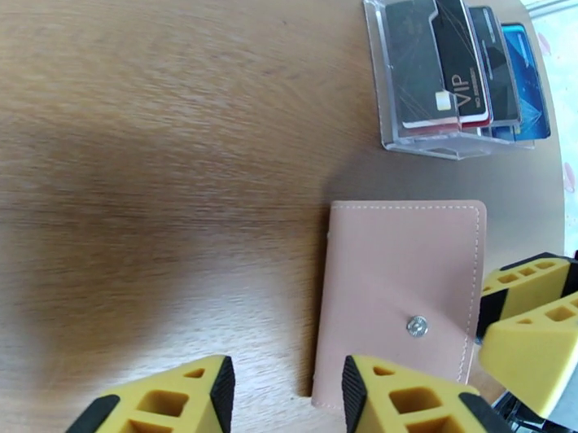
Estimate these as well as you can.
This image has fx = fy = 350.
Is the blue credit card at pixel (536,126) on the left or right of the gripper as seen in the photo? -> right
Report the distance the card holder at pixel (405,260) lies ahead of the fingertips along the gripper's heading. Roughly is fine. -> around 48 millimetres
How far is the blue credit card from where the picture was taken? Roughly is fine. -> around 191 millimetres
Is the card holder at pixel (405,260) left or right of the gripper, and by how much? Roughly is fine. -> 44 millimetres right
